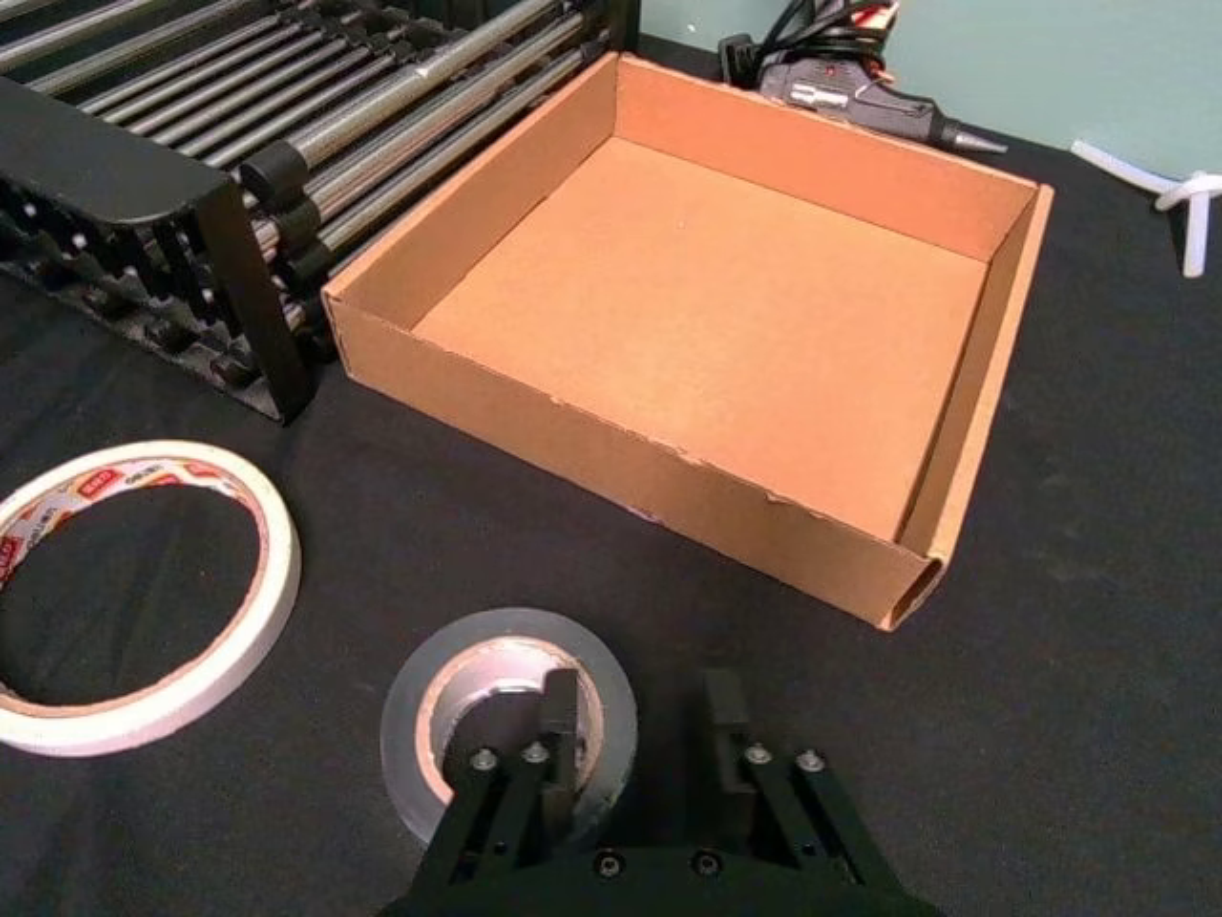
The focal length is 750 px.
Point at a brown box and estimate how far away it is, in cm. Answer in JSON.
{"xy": [728, 306], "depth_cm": 29.9}
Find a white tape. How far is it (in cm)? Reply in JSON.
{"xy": [128, 721], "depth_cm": 18.1}
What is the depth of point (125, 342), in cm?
27.2
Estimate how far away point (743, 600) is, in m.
0.222
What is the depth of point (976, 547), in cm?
23.8
